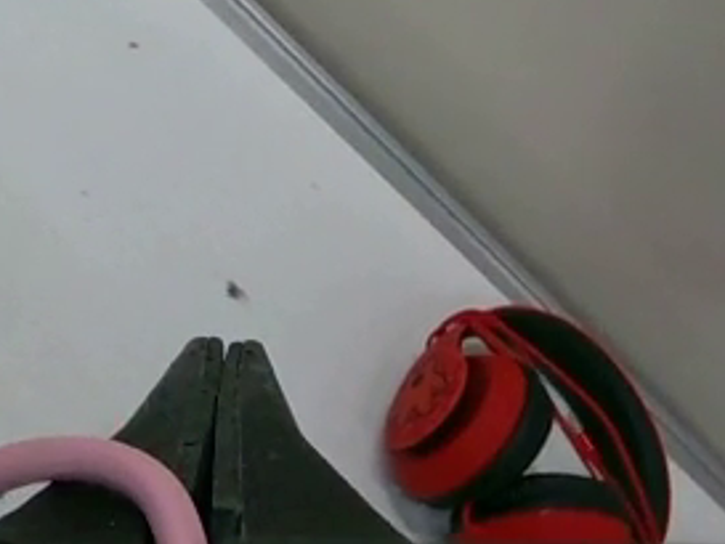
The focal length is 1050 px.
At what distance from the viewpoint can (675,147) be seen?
23.79 inches

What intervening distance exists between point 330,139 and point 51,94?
179 millimetres

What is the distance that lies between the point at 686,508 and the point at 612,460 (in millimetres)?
142

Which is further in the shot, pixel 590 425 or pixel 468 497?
pixel 590 425

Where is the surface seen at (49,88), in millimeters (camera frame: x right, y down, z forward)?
(-172, -100, 555)

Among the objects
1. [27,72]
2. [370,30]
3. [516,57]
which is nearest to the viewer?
[27,72]

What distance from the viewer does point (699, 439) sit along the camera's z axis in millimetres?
721

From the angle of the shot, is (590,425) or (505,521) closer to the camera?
(505,521)

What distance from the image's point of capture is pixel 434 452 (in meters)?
0.519

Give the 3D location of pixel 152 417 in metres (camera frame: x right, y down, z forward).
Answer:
(-0.022, 0.015, 0.110)

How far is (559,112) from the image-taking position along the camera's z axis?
62.9cm

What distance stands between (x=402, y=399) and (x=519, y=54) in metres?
0.217

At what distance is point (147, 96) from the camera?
58.8 centimetres

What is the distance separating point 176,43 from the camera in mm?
618

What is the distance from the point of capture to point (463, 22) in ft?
2.050

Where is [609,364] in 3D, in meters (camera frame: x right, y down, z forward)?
(0.142, 0.053, 0.625)

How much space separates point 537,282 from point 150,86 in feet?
0.944

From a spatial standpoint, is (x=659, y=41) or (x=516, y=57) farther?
(x=516, y=57)

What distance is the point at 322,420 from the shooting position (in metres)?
0.559

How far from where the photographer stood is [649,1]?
558mm

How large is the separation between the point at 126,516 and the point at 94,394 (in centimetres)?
42.6

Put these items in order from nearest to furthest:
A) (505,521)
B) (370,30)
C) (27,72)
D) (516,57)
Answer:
(505,521) < (27,72) < (516,57) < (370,30)

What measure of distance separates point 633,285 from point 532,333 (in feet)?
0.382
